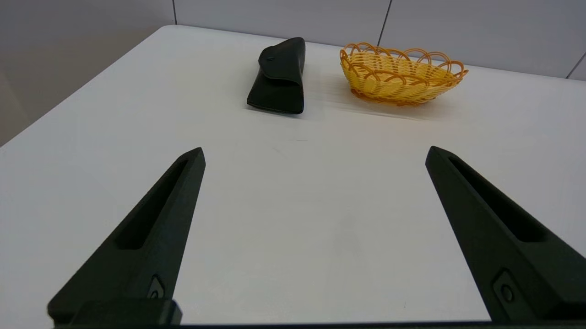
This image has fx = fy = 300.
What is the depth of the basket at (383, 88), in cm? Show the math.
True size ≈ 16.0 cm
Edge pixels: (343, 69), (459, 82)
Size in the image = √((459 − 343)² + (82 − 69)²) = 117 px
Distance = focal length × true size / size in the image = 300 × 16.0 / 117 = 41.0 cm
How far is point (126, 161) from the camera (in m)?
0.277
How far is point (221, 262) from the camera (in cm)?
21.1
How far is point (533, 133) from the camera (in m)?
0.409
